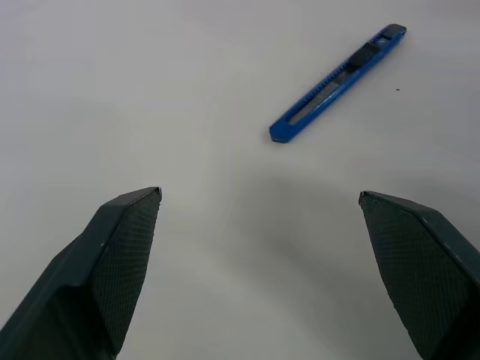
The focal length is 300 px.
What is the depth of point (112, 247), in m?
0.07
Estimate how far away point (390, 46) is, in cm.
19.2
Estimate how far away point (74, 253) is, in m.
0.06
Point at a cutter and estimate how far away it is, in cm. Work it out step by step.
Location: (338, 82)
Edge pixels: (329, 73), (345, 91)
Apparent span = √((345 − 329)² + (91 − 73)²) = 24 px
Actual span ≈ 1.6 cm
Distance = focal length × actual span / apparent span = 300 × 1.6 / 24 = 20.0 cm
